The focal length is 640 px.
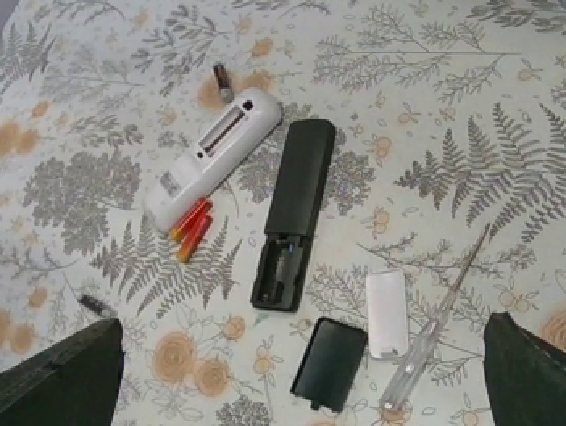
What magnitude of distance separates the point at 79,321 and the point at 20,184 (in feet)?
0.632

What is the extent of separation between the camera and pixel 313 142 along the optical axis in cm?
48.5

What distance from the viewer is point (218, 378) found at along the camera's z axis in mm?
462

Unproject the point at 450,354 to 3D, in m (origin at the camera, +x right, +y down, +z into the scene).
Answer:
(0.105, 0.088, 0.387)

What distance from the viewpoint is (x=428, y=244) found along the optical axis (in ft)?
1.387

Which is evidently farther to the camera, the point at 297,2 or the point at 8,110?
the point at 8,110

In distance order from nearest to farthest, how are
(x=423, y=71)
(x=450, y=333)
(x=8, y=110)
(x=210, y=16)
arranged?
(x=450, y=333) → (x=423, y=71) → (x=210, y=16) → (x=8, y=110)

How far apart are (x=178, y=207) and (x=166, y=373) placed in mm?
134

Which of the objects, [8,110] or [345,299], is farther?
[8,110]

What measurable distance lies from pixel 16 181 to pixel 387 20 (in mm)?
410

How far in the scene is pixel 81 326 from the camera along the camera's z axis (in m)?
0.546

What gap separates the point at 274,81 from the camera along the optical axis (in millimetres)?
546

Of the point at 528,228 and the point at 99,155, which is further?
the point at 99,155

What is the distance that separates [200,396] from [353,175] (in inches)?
7.82

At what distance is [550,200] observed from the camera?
1.293ft

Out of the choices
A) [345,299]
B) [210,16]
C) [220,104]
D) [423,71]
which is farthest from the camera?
[210,16]

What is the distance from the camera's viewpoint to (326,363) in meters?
0.420

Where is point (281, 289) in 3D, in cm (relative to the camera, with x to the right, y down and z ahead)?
(-0.1, 5.5, 45.3)

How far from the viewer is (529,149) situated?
0.415m

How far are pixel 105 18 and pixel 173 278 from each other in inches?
13.17

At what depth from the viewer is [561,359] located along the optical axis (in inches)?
4.44

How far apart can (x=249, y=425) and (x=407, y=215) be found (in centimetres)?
18.3

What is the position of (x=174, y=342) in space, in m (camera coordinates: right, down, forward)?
(-0.084, 0.101, 0.492)
